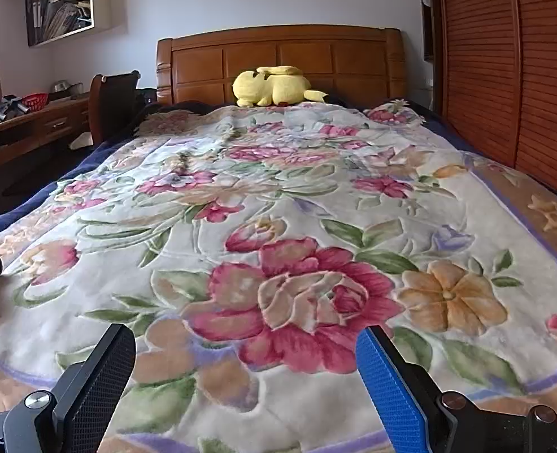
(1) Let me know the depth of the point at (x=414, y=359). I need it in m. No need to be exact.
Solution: Around 0.33 metres.
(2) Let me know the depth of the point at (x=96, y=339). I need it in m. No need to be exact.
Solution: Around 0.36 metres.
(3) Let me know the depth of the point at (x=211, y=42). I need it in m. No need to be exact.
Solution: Around 1.79 metres.
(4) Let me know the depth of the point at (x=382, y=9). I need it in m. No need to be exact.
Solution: Around 1.69 metres.
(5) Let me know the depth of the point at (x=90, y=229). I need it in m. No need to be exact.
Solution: Around 0.63 metres.
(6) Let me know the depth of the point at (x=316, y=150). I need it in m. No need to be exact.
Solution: Around 1.11 metres.
